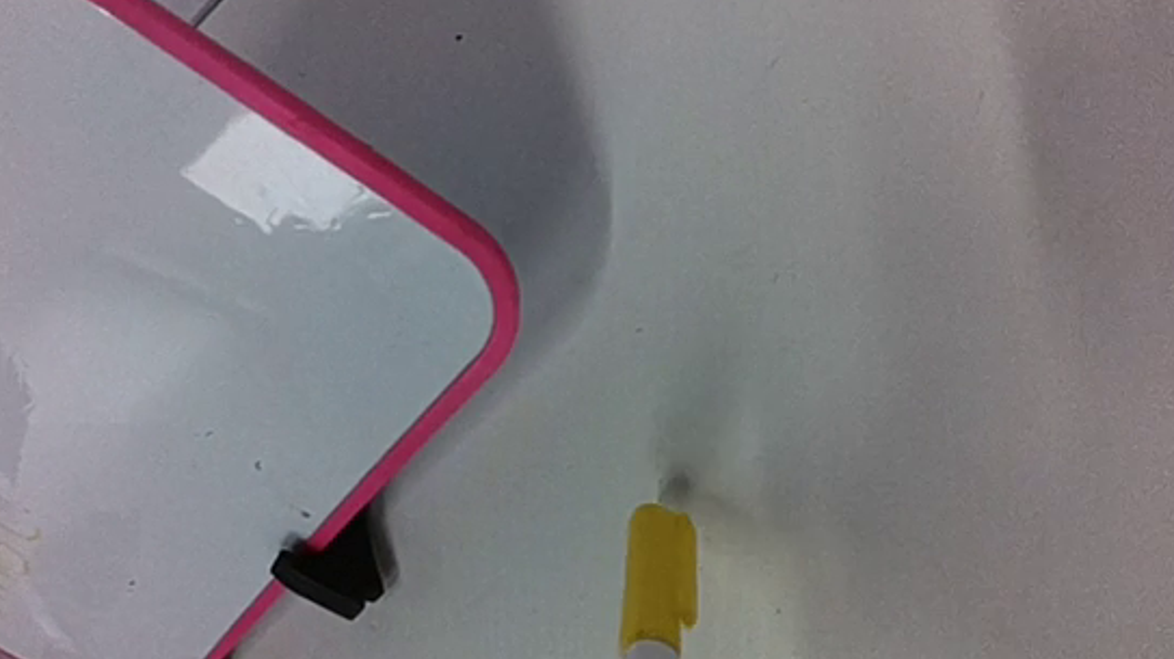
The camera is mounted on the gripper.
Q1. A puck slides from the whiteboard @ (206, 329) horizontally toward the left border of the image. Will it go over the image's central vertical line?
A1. no

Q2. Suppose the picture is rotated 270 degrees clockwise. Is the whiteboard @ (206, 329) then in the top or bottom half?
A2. bottom

